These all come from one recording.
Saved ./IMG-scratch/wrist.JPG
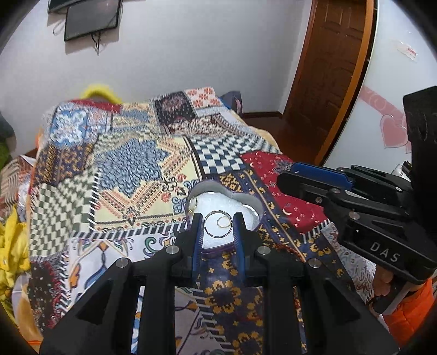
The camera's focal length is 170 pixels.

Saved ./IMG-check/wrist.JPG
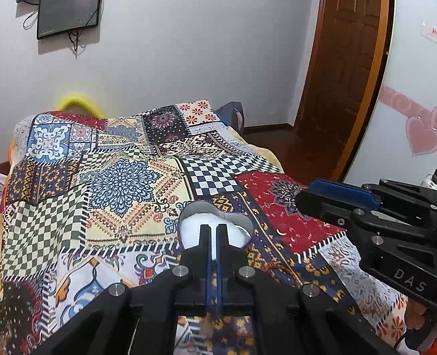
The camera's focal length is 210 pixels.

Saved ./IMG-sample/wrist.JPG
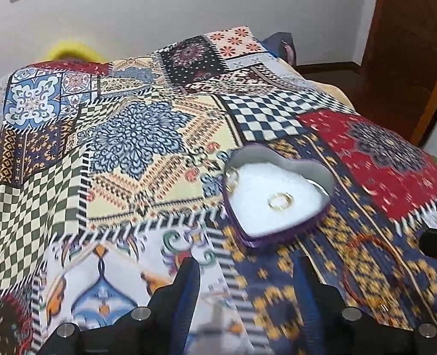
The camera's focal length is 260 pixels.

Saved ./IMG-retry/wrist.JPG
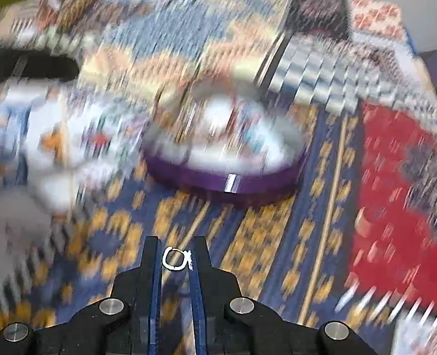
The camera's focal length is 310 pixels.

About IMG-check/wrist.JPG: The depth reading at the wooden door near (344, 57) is 136.2 centimetres.
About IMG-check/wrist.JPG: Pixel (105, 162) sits 41.5 centimetres from the camera.
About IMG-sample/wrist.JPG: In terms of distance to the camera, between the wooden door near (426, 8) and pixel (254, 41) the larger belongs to the wooden door near (426, 8).
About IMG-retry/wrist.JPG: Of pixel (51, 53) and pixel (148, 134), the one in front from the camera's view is pixel (51, 53).
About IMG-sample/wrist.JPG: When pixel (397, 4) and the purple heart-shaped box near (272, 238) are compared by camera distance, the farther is pixel (397, 4).
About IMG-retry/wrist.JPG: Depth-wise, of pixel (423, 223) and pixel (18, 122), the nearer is pixel (423, 223).
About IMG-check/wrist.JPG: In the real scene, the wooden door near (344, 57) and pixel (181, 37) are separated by 141.5 centimetres, point to point.
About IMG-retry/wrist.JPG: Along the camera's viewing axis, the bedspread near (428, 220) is 17.1 centimetres out.
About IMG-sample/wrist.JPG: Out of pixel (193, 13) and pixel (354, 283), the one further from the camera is pixel (193, 13).
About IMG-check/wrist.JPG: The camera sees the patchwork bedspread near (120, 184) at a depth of 31.4 centimetres.
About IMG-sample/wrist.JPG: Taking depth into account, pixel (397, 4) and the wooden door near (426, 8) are 24.6 centimetres apart.
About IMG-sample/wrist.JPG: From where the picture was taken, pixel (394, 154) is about 26.7 centimetres away.
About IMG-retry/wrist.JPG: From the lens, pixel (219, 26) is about 30.4 centimetres away.
